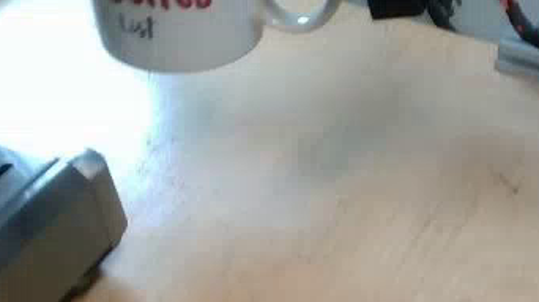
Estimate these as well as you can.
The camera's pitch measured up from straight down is 55°.
